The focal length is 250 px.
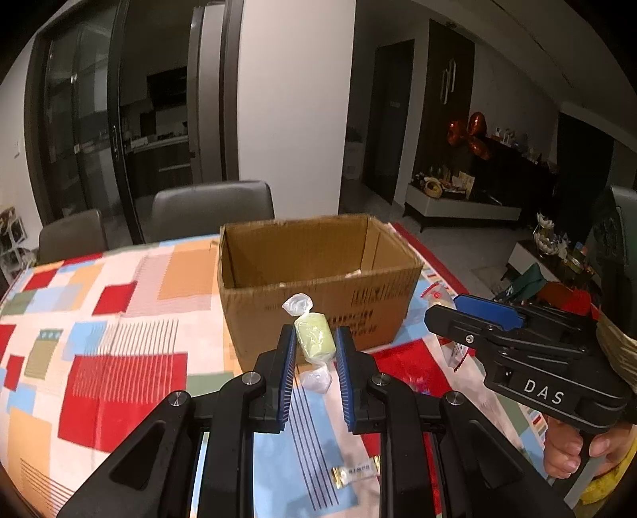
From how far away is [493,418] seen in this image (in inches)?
9.52

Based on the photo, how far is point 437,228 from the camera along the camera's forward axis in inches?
94.68

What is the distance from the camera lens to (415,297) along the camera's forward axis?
453mm

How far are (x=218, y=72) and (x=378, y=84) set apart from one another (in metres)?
2.512

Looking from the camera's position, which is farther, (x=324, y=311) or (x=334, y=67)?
(x=334, y=67)

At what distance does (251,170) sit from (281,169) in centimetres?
17.0

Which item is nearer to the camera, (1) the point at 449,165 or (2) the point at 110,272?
(2) the point at 110,272

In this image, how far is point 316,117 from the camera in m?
1.127

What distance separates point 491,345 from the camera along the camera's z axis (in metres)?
0.093

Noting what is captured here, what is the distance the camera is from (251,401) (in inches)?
2.86

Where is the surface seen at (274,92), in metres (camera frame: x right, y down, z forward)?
(-0.207, -0.903, 0.988)

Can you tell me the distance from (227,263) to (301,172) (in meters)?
1.136

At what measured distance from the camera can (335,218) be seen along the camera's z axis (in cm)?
36.9

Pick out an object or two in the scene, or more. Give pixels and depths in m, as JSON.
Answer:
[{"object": "green candy", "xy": [314, 339], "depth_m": 0.118}]

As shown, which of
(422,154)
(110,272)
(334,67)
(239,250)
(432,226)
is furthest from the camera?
(432,226)

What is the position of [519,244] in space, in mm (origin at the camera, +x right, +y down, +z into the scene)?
(1644, -212, 1459)

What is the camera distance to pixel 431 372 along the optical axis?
12.58 inches

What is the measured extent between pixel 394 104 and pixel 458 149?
3.004ft
